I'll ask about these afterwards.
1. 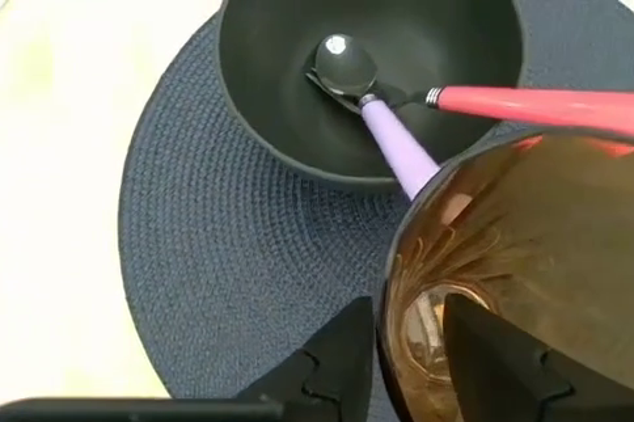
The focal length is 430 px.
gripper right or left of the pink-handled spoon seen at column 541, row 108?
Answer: left
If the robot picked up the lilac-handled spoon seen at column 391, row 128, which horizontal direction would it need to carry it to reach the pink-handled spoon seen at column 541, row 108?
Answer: right
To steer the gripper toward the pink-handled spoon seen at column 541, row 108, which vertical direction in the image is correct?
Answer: up
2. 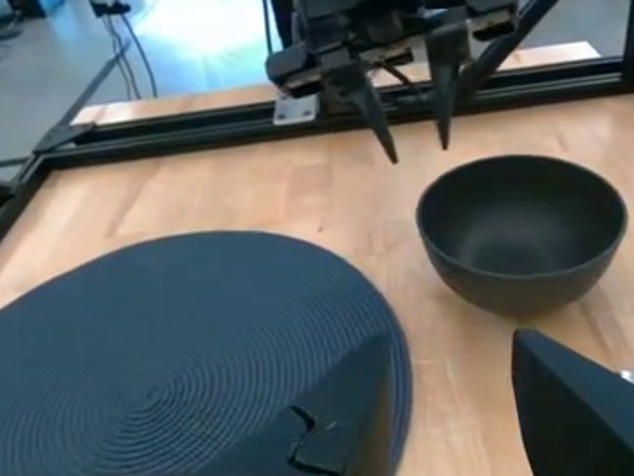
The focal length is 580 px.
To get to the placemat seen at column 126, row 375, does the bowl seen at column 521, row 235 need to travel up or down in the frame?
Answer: down
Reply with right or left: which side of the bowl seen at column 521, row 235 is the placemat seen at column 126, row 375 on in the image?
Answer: left
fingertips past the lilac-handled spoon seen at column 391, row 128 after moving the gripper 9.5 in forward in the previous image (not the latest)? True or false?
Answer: True.
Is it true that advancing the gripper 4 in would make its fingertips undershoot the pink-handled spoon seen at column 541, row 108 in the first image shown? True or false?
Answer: False.
